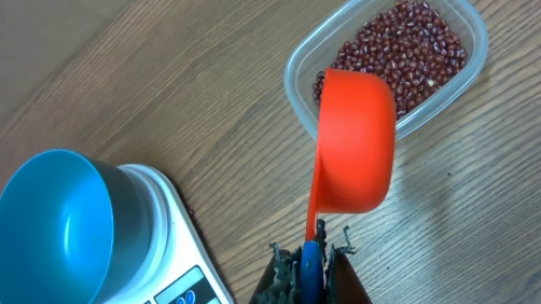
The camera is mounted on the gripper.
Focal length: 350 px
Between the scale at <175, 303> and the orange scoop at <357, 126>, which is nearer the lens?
orange scoop

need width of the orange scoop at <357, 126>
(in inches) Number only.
1.1

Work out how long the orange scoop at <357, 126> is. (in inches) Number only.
2.1

